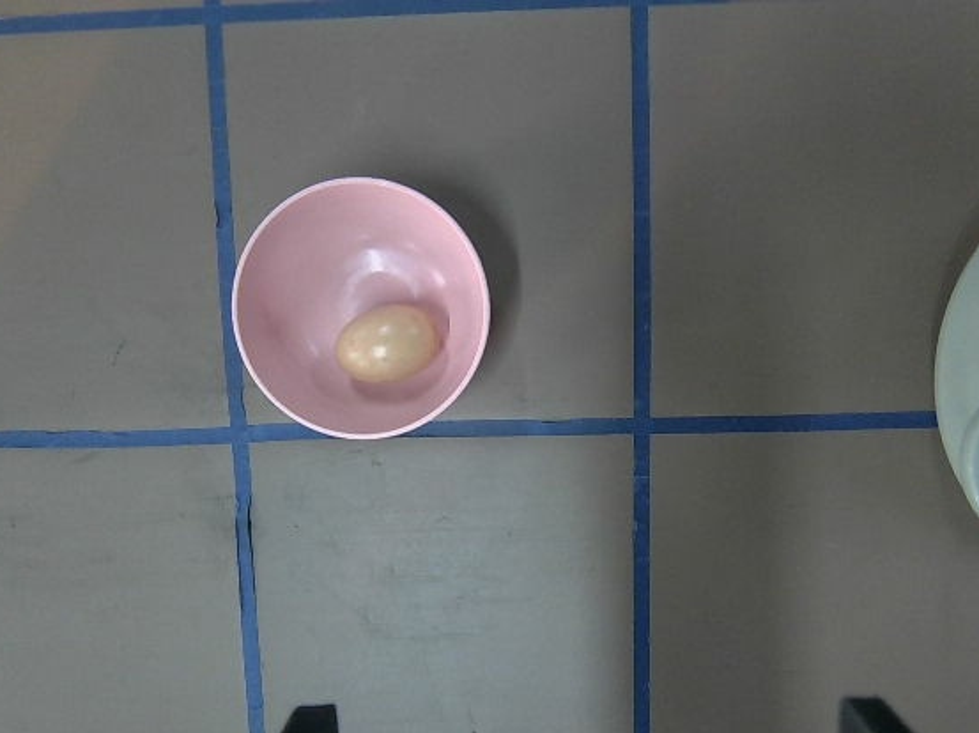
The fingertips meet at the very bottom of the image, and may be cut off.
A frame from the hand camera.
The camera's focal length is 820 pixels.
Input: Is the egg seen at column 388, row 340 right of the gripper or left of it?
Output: left
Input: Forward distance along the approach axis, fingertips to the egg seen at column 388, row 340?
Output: Around 29.9 centimetres to go.
